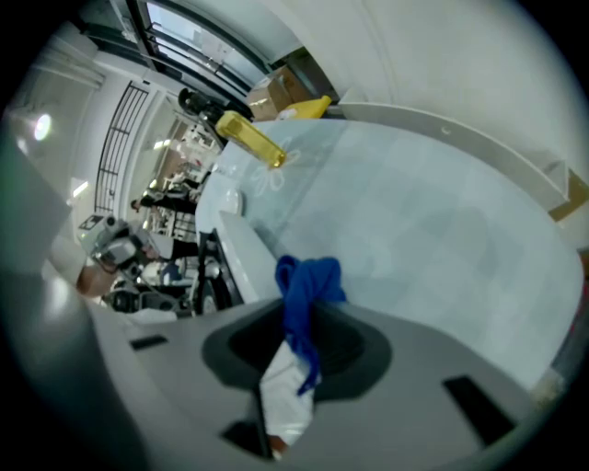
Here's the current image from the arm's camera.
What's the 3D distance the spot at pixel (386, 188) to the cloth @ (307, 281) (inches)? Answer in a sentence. A straight line from the spot at pixel (386, 188) to the cloth @ (307, 281) would be 5.7 in long.
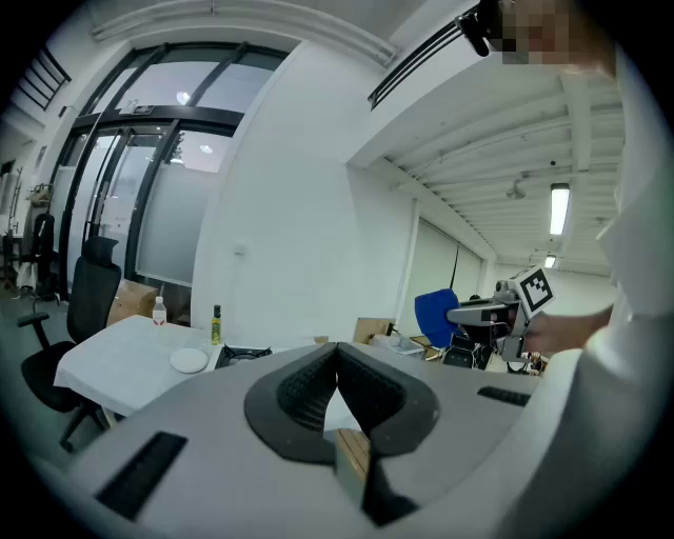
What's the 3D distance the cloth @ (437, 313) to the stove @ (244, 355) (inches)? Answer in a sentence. A straight line from the cloth @ (437, 313) to the stove @ (244, 355) would be 26.7 in long.
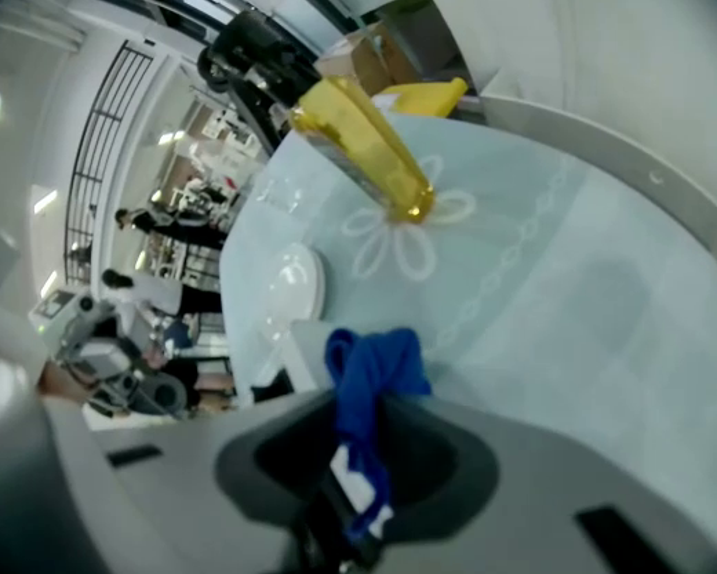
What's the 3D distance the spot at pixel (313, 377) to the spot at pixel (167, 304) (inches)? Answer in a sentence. A straight line from the spot at pixel (313, 377) to the spot at pixel (167, 304) would be 97.1 in long.
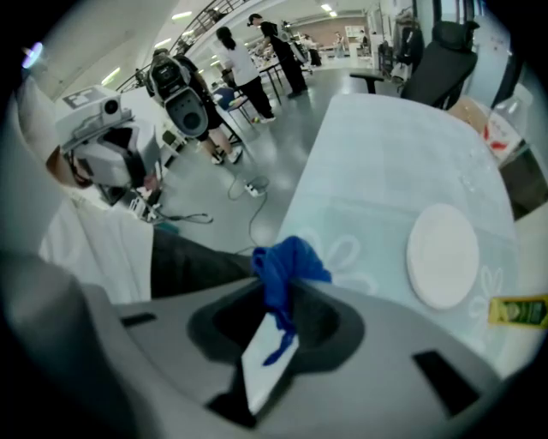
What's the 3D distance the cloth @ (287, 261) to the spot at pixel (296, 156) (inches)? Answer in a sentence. A straight line from the cloth @ (287, 261) to the spot at pixel (296, 156) would be 55.6 in long.
